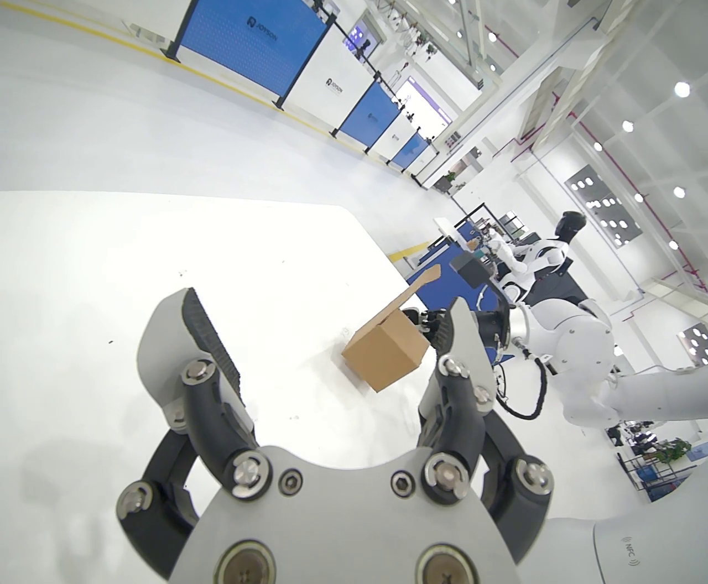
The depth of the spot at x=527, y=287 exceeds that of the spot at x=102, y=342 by 2.03 metres.
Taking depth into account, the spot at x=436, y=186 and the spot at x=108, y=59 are 6.55 metres apart.
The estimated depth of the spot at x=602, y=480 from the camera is 3.78 metres.
